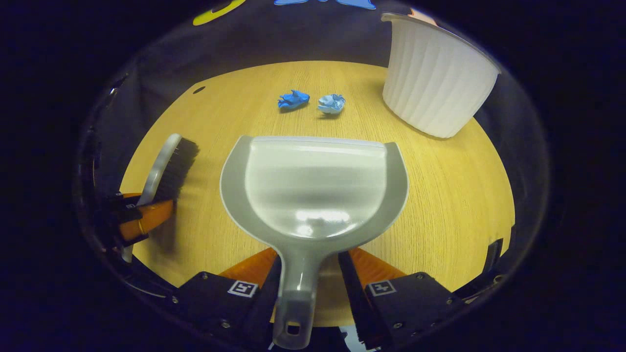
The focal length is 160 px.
Depth order question: does pixel 227,101 come after pixel 286,206 going away from the camera?
yes
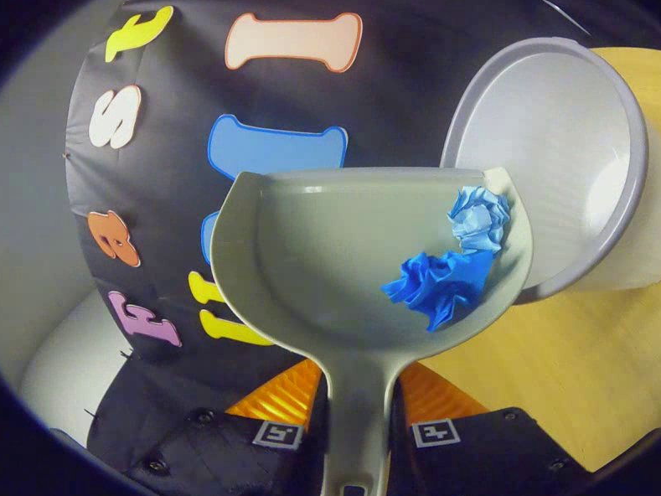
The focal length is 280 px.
Depth order question: does the dark blue wad @ 442,283 come after the dustpan @ 324,249 going away from the camera?
no
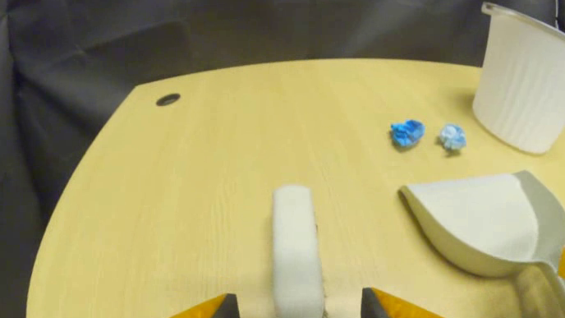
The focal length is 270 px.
Depth order question: does pixel 102,208 come after pixel 170,29 going away from the camera?
no
